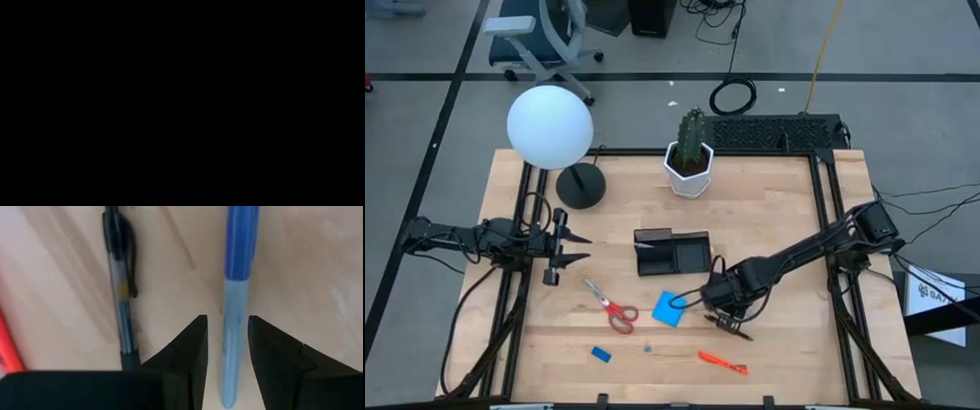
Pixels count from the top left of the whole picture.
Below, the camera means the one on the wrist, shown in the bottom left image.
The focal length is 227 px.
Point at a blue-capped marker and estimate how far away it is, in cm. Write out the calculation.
Pixel: (237, 263)
Opposite edges: (223, 283), (249, 285)
Apparent span = sqrt((249 - 223)^2 + (285 - 283)^2) = 26 px
Real span ≈ 1.2 cm
Distance = focal length * real span / apparent span = 227 * 1.2 / 26 = 10.5 cm
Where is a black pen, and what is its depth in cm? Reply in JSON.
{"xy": [120, 284], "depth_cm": 12.2}
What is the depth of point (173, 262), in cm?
12.1
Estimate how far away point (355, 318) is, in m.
0.123
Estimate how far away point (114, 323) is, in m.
0.139
